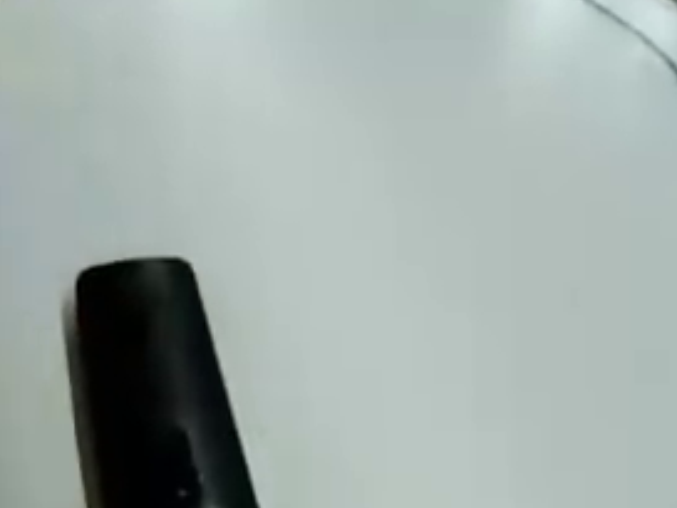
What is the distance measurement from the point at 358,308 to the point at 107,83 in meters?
0.159

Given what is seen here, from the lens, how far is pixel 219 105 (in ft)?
0.743

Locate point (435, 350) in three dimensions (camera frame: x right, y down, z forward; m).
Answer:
(0.033, 0.031, 0.171)

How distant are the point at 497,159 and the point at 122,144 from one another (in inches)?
6.84

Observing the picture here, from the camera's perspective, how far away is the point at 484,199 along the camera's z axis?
0.745 ft

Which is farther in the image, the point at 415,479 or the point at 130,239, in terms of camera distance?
the point at 130,239

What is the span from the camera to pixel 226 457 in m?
0.114

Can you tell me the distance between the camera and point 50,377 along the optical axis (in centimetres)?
13.1

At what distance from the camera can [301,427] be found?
0.468 ft

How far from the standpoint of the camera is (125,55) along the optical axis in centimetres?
24.0

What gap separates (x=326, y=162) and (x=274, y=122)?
0.103ft

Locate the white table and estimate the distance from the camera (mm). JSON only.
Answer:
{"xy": [467, 241], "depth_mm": 207}

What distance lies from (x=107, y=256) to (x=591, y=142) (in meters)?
0.280

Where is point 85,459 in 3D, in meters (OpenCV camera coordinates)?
(-0.065, 0.055, 0.120)

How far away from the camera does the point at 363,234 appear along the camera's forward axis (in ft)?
0.640

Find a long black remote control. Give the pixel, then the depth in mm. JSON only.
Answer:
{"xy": [167, 467], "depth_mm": 106}

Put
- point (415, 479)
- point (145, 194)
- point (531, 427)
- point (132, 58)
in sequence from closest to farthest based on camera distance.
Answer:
point (415, 479) < point (531, 427) < point (145, 194) < point (132, 58)

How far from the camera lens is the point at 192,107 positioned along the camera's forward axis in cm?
22.1

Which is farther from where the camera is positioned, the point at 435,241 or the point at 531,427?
the point at 435,241
